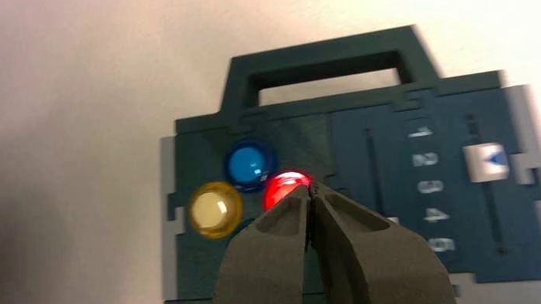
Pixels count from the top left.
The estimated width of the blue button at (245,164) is 2.1 cm.
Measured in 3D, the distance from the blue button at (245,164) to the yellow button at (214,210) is 3.1 cm.
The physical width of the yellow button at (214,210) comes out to 3.1 cm.
